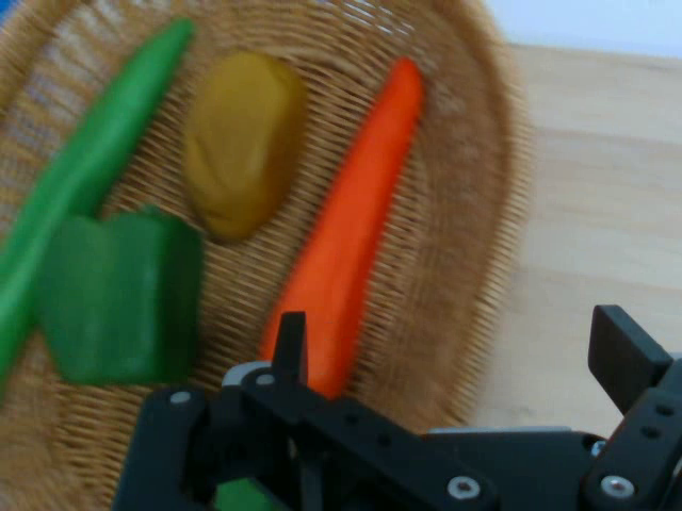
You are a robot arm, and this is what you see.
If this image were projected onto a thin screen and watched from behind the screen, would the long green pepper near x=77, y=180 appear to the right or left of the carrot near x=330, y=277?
right
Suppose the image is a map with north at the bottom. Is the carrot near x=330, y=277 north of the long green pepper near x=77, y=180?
yes
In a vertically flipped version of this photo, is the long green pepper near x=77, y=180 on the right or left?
left
